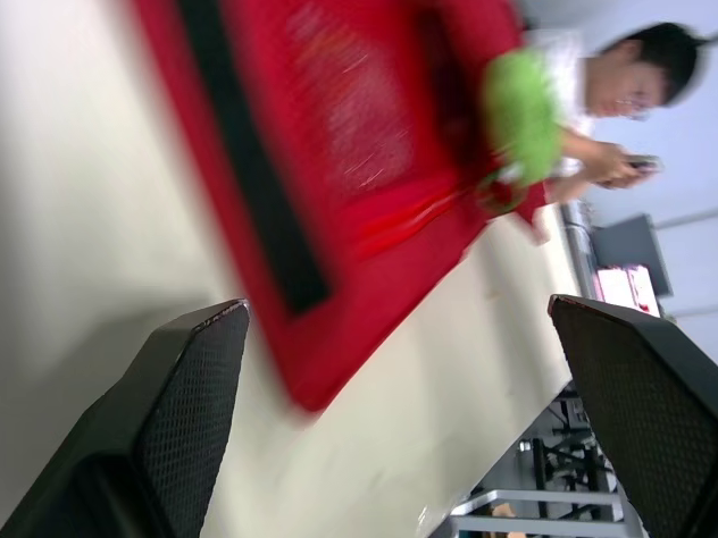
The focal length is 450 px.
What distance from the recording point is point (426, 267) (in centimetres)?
20.8

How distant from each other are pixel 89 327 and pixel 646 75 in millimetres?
1112

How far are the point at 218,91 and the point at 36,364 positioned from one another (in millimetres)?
79

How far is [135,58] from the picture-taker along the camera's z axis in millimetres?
103

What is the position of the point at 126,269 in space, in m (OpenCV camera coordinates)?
(-0.047, 0.000, 0.091)

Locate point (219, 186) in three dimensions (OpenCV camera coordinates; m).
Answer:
(-0.035, -0.021, 0.114)

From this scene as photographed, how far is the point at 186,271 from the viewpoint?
0.334 ft

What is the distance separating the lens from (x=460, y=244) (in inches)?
10.01

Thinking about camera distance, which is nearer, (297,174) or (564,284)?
(297,174)

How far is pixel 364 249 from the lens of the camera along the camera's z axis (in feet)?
0.532

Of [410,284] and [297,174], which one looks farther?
[410,284]

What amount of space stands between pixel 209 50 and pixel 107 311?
0.245 ft

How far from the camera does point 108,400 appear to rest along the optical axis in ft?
0.200

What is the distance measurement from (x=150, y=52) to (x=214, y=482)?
0.317ft

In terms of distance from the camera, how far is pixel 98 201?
0.089m

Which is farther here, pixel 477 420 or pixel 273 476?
pixel 477 420

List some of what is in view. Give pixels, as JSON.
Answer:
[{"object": "person", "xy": [575, 91]}]

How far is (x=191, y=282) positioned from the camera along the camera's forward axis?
0.103 m
